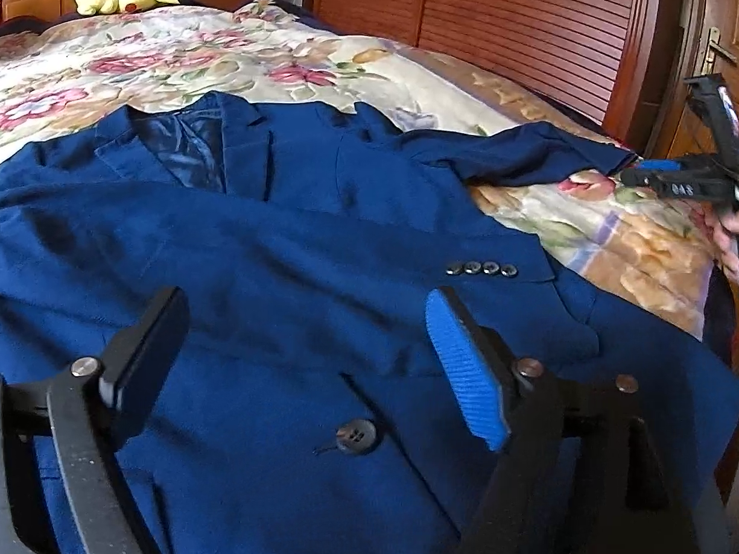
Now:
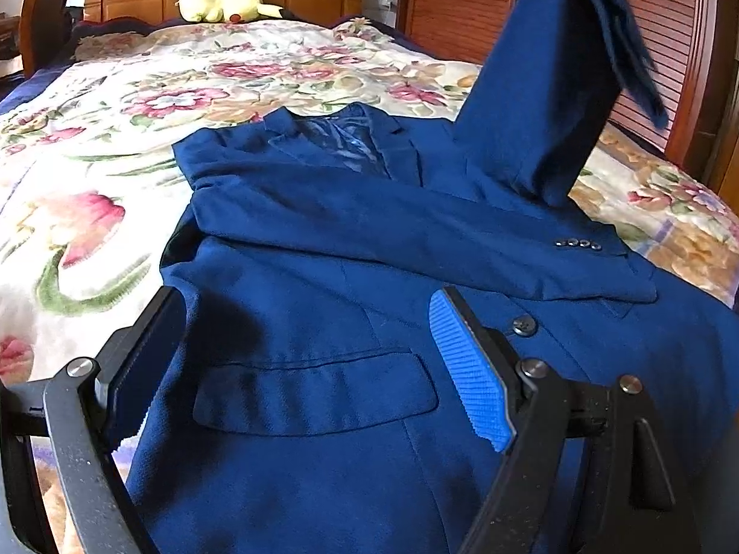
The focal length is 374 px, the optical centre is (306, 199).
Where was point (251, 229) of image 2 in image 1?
[9, 283]
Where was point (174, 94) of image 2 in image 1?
[36, 100]
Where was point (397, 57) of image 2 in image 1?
[293, 36]
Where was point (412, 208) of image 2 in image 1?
[235, 232]
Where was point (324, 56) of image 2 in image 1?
[215, 41]
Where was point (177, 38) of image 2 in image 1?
[69, 34]
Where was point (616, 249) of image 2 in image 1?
[539, 273]
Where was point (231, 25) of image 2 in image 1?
[127, 15]
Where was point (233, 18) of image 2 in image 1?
[129, 8]
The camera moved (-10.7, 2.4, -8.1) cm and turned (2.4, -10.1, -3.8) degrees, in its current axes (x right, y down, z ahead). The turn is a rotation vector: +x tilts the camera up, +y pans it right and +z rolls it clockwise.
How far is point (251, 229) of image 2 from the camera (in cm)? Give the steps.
Same point in image 1: (9, 283)
Lens distortion: too large to triangulate
Depth by eye ≈ 27.2 cm
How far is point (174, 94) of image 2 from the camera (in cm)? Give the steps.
Same point in image 1: (36, 100)
Lens distortion: too large to triangulate
Depth by eye ≈ 67.0 cm
